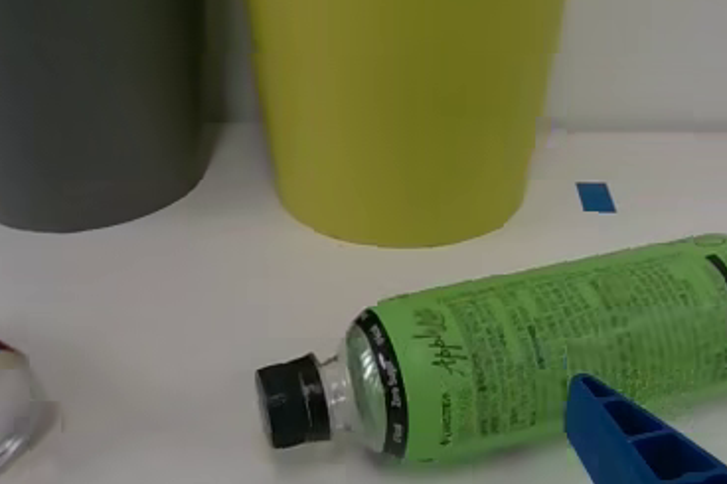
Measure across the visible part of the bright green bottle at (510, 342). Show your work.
True size ≈ 6.4 cm
Edges: (496, 275), (532, 445)
Apparent size = √((532 - 496)² + (445 - 275)²) = 174 px
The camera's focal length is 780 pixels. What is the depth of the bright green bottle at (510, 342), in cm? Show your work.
Distance = focal length · true size / apparent size = 780 · 6.4 / 174 = 28.7 cm
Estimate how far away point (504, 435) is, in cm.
27.5
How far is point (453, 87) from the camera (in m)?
0.386
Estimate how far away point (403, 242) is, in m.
0.435
